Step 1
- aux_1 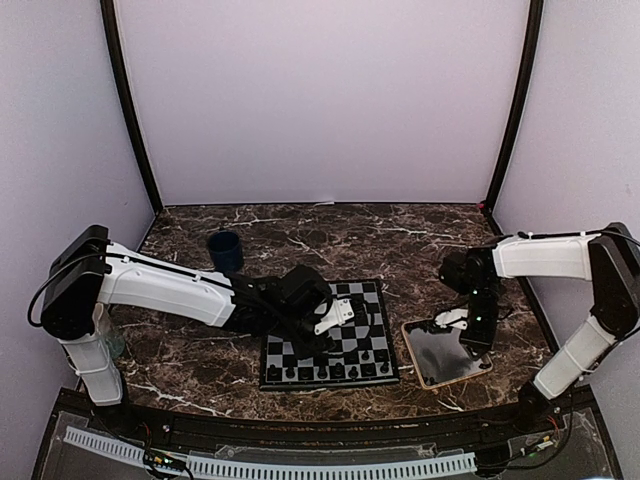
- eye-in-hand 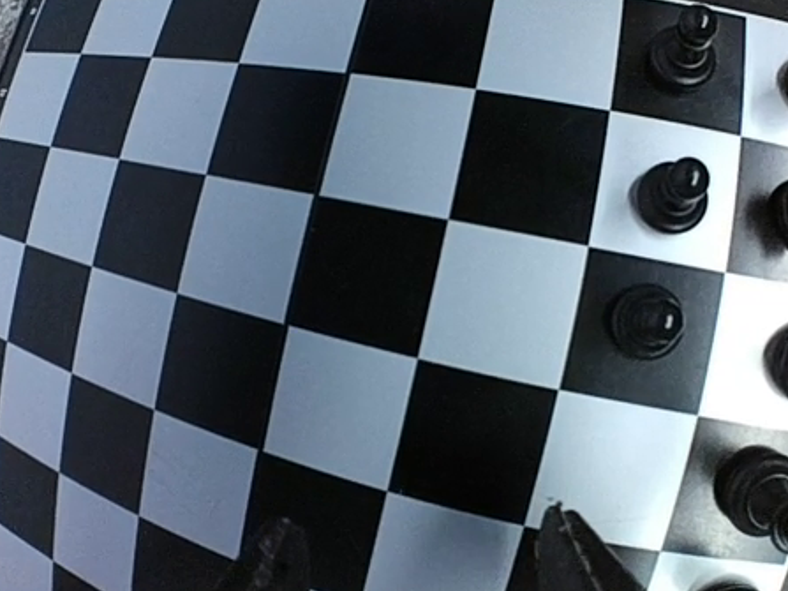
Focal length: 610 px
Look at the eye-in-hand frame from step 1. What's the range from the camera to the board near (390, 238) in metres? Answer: 0.137 metres
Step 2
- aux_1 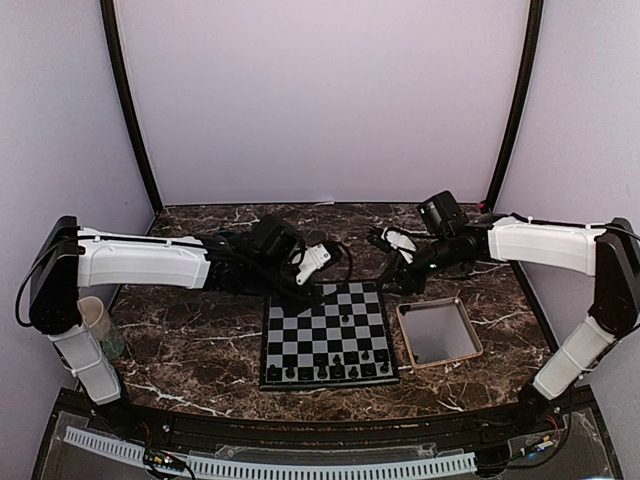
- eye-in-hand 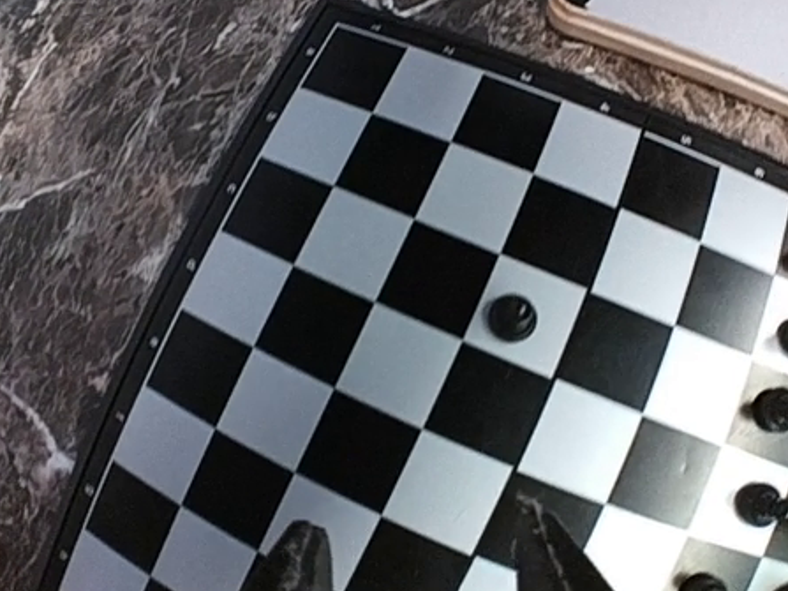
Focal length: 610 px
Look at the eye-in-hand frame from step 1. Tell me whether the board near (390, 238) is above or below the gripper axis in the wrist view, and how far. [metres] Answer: 0.028 metres up
